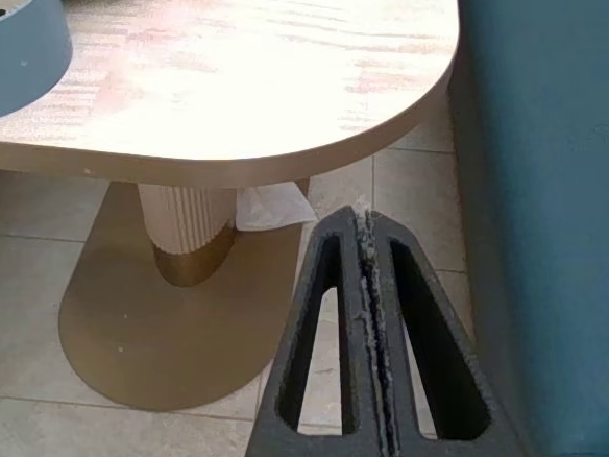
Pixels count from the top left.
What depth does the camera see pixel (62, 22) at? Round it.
15 inches
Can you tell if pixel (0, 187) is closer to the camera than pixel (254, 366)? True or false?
False
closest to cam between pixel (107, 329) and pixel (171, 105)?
Pixel (171, 105)
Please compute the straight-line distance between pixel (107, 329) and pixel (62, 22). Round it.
33 inches
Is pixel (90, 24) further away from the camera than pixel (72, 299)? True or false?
False
